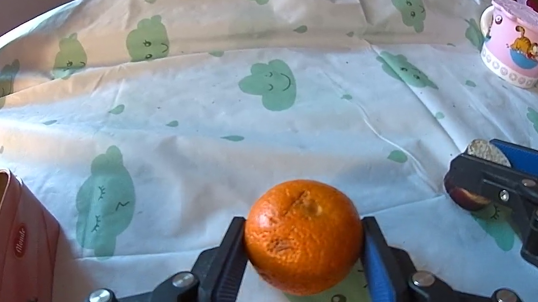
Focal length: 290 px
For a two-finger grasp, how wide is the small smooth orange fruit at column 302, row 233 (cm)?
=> 4.3 centimetres
